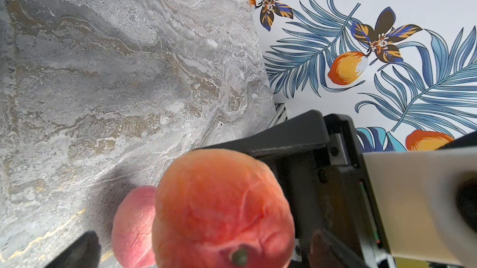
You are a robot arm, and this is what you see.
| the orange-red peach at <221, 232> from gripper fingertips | 0.014 m |
